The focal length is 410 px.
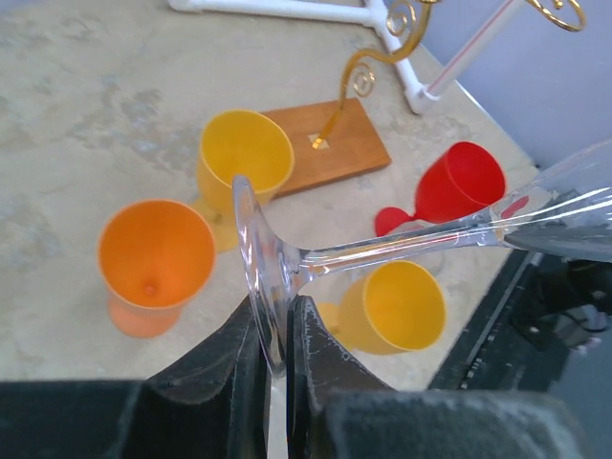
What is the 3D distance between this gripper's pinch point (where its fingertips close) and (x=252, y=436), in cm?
6.4

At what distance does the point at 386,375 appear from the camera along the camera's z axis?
508 mm

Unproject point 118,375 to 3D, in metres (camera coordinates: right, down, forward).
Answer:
(-0.184, 0.142, 0.396)

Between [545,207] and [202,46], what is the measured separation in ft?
1.86

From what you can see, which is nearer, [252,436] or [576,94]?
[252,436]

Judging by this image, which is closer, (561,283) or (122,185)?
(122,185)

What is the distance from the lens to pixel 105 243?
28.6cm

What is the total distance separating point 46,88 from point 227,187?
30.9cm

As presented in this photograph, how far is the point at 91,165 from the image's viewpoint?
46.3 centimetres

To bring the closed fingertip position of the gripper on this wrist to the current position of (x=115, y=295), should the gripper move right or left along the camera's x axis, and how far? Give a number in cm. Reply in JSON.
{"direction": "left", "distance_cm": 11.8}

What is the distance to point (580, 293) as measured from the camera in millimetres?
571

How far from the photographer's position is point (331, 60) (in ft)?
2.24

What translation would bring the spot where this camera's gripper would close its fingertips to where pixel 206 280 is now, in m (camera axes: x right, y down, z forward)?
(-0.064, 0.012, 0.152)

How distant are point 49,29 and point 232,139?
0.33 metres

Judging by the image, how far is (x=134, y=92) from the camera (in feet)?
1.71

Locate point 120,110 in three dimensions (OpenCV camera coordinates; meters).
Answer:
(-0.230, -0.147, 0.504)

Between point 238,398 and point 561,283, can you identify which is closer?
point 238,398

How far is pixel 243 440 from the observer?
0.241ft

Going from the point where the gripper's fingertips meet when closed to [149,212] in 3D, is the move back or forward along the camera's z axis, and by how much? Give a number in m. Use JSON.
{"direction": "forward", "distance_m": 0.165}

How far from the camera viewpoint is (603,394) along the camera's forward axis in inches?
24.58

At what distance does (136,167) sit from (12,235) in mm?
145

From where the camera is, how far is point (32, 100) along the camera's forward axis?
0.47 meters

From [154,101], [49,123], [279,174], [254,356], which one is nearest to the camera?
[254,356]

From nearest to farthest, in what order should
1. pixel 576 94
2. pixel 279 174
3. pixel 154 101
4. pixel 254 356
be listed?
pixel 254 356
pixel 279 174
pixel 154 101
pixel 576 94

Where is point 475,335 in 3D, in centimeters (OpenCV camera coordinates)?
(24.2, 15.1, 58.5)

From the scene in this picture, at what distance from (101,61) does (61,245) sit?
25.1 cm

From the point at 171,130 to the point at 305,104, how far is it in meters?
0.21
